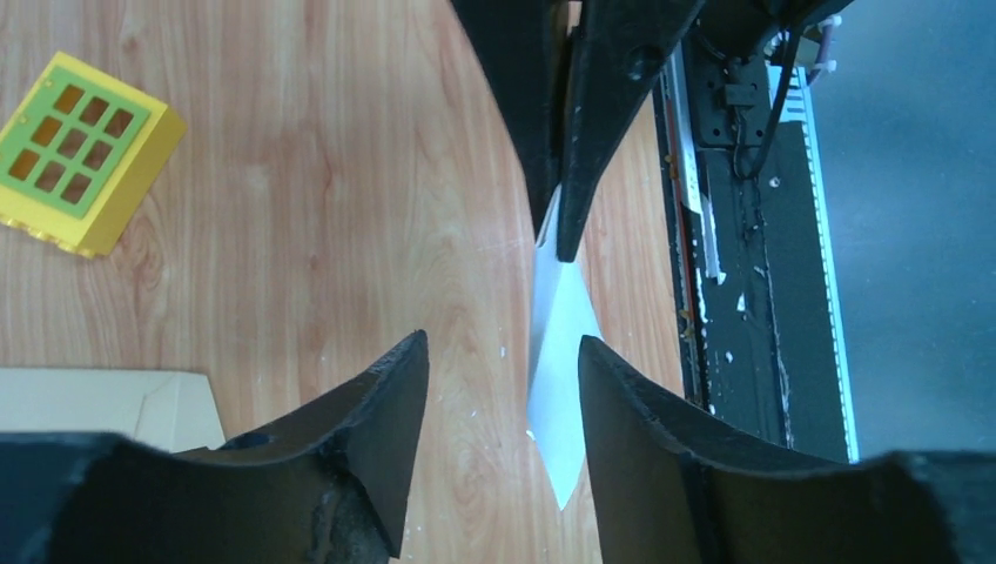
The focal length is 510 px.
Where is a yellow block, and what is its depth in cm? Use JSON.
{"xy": [82, 153], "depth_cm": 28.3}
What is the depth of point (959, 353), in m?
0.44
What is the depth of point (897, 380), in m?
0.42
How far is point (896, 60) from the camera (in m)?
0.46
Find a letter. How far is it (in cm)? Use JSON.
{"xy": [562, 341], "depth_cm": 17.7}
